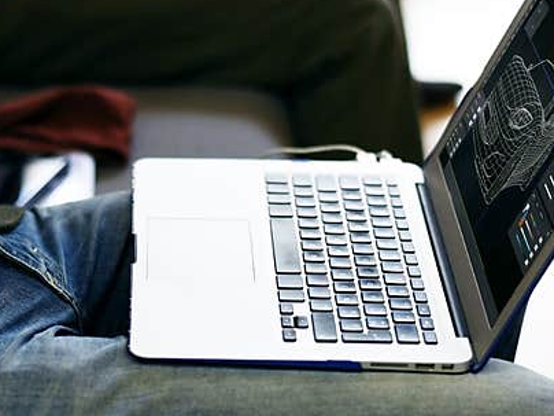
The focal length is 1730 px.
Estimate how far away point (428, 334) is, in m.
1.152
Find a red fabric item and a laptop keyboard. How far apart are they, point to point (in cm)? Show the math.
Red fabric item: pixel (51, 125), depth: about 160.9 cm
Laptop keyboard: pixel (346, 261), depth: about 120.6 cm
Gap in the image plane: about 26.9 cm
Depth gap = 160.9 - 120.6 = 40.3 cm
Total distance = sqrt(gap in the image plane^2 + depth gap^2) = sqrt(26.9^2 + 40.3^2) = 48.5 cm
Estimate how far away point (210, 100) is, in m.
1.703
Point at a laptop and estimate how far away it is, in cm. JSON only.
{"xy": [396, 216], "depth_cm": 126.1}
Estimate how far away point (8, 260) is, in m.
1.221
